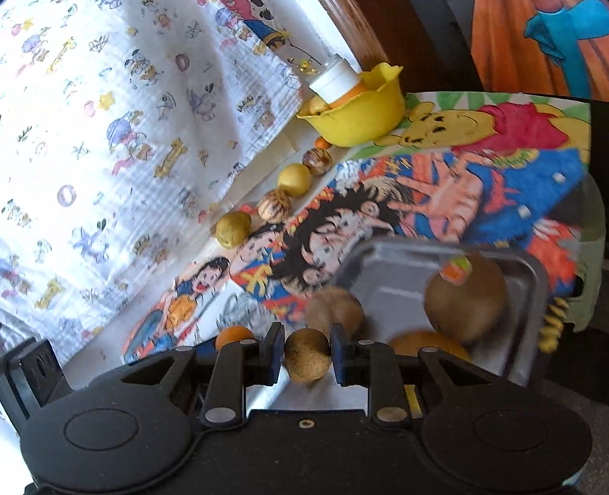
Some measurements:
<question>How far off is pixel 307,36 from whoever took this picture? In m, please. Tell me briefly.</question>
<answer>The range from the camera to pixel 307,36 is 0.533m.</answer>
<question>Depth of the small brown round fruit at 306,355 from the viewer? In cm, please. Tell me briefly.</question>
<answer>The small brown round fruit at 306,355 is at a depth of 11.9cm.</answer>
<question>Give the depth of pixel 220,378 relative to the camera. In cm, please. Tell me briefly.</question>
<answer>The depth of pixel 220,378 is 7.1cm.</answer>
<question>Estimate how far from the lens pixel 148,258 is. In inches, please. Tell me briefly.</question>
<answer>From the lens, pixel 148,258 is about 16.8in away.</answer>
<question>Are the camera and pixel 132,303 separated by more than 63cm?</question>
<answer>no</answer>
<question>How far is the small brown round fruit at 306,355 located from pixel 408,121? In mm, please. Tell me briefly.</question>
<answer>The real-world distance between the small brown round fruit at 306,355 and pixel 408,121 is approximately 500mm.</answer>
